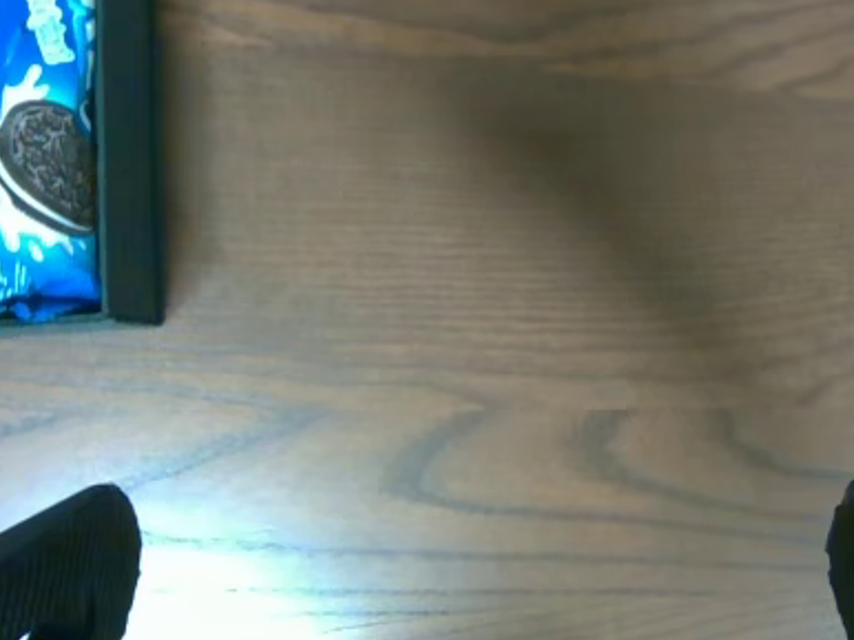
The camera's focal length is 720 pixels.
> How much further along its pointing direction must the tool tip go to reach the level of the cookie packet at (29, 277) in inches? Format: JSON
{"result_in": 5.5}
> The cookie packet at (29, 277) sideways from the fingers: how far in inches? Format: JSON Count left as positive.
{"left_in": 5.9}
